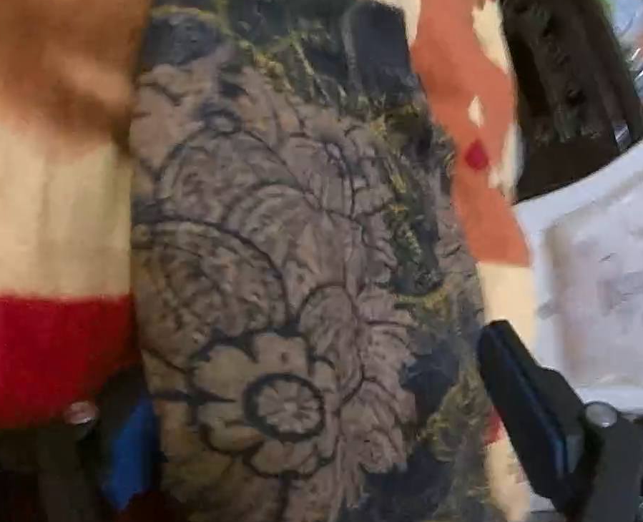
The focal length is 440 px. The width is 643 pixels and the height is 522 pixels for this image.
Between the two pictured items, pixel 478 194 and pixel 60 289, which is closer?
pixel 60 289

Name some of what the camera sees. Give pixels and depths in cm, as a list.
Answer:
- dark floral-print folded garment (300, 262): 10.5 cm

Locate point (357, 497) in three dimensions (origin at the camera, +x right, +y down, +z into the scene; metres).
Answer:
(0.009, 0.063, 0.103)

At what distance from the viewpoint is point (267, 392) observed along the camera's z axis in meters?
0.093

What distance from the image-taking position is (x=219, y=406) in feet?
0.291

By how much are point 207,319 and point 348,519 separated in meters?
0.063

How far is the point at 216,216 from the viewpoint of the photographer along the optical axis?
9.6 centimetres

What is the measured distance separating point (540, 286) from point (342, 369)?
0.666m

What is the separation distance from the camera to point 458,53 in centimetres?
29.2

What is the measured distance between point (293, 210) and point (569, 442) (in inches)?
3.22

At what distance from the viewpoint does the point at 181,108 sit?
0.096m

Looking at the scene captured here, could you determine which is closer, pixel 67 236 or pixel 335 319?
pixel 67 236

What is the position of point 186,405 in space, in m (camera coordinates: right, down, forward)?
(-0.029, 0.031, 0.087)

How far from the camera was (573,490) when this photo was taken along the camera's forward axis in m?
0.065

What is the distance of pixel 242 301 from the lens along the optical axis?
95mm

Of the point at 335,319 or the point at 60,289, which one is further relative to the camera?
the point at 335,319

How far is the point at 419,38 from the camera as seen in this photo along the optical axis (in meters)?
0.237

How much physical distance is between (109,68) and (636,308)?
0.731 metres
